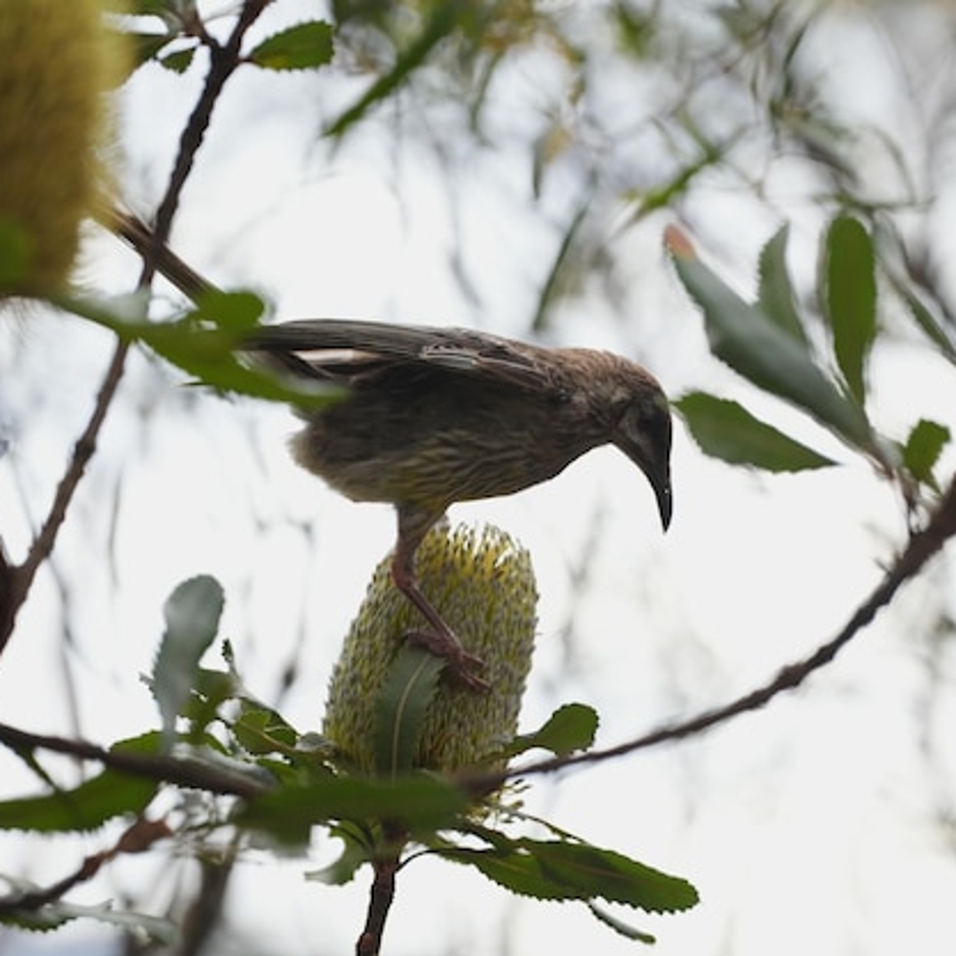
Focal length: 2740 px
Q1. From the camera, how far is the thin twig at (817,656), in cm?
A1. 87 cm.

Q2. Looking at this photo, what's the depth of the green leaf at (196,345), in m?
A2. 0.73 m.

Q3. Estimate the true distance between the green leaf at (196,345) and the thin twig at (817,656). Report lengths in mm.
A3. 249 mm.

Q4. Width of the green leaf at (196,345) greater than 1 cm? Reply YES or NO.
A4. YES.

